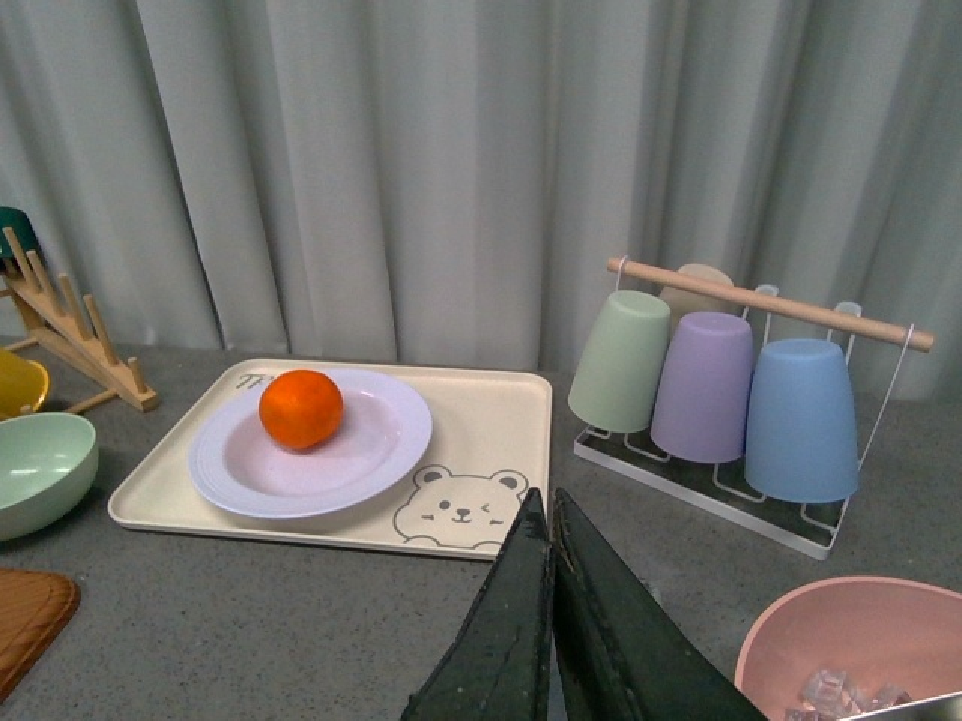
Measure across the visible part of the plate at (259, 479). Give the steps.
Real span ≈ 21.6 cm
Edge pixels: (191, 474), (430, 416)
Span in pixels = √((430 − 191)² + (474 − 416)²) = 246 px
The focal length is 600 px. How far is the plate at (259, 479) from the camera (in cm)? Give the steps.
Distance = focal length × real span ÷ span in pixels = 600 × 21.6 ÷ 246 = 52.7 cm
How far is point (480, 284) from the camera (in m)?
0.669
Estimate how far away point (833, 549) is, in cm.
47.3
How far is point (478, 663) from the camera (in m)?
0.064
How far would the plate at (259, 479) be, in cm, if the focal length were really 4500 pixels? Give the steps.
Distance = focal length × real span ÷ span in pixels = 4500 × 21.6 ÷ 246 = 395.1 cm
